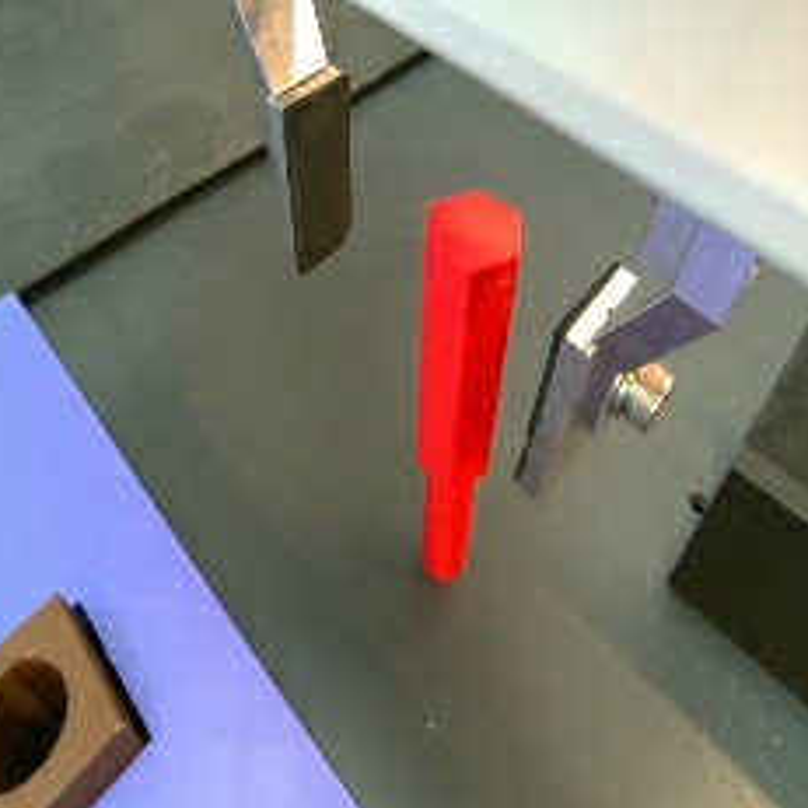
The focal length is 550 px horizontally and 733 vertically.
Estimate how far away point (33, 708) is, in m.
0.12
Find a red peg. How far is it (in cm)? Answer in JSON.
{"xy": [470, 267], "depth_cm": 10.9}
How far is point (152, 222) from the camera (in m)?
0.29
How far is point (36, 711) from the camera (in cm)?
11.6
